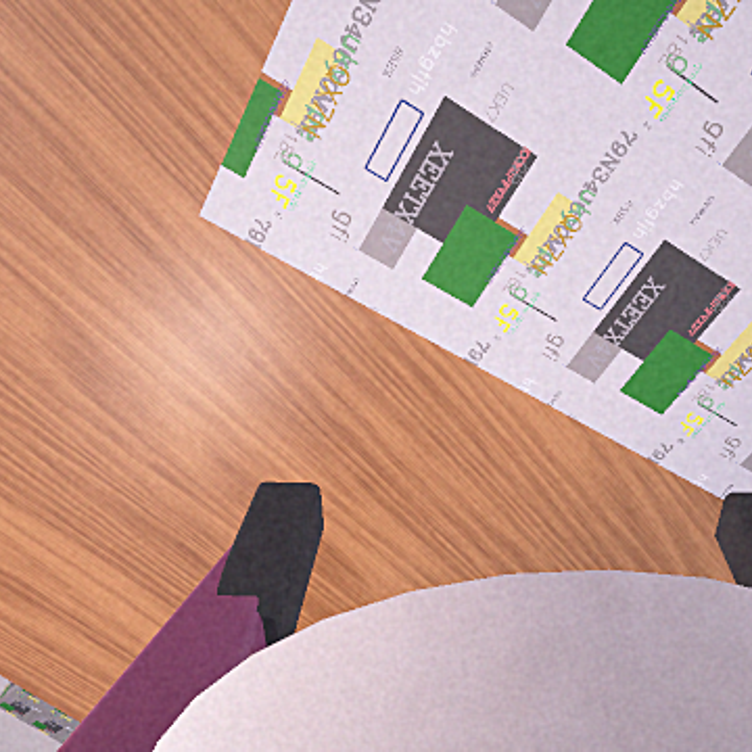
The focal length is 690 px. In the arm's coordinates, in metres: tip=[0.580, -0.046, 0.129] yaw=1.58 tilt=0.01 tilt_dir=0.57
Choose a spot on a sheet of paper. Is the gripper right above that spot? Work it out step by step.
Sheet of paper: pixel (727, 220)
Spot straight below the gripper: (494, 245)
Offset right in the image: about 0.075 m
Offset up in the image: about 0.011 m
Image right, in the arm's axes = (cos(yaw), sin(yaw)) = (cos(1.58), sin(1.58)) = (-0.009, 1.000)
Image up, in the arm's axes = (-sin(yaw), cos(yaw)) = (-1.000, -0.009)
Move = offset right * image right + offset up * image up = 0.075 * (-0.009, 1.000) + 0.011 * (-1.000, -0.009) = (-0.012, 0.075) m
New position = tip + move = (0.580, -0.046) + (-0.012, 0.075) = (0.568, 0.029) m
Length of the move = sqrt((-0.012)^2 + 0.075^2) = 0.076 m
Lined up (within 0.02 m)? 0.076 >= 0.02, so no
